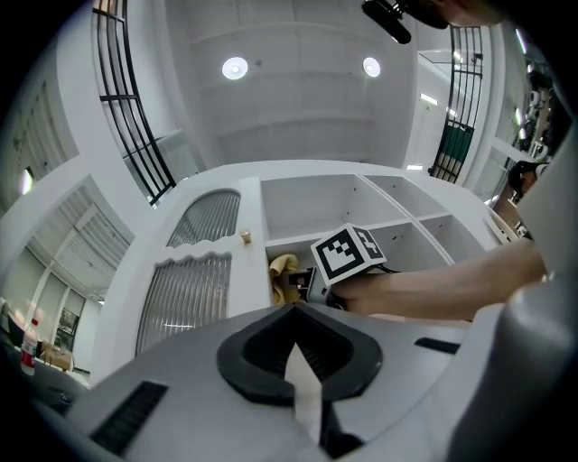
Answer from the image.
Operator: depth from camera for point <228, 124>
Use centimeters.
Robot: 233.6 cm
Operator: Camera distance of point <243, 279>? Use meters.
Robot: 0.193 m
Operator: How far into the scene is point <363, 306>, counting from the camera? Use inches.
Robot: 6.3 in
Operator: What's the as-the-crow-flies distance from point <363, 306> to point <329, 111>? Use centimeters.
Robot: 372.8 cm
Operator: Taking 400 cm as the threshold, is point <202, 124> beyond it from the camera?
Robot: no
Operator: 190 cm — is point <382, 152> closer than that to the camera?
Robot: no
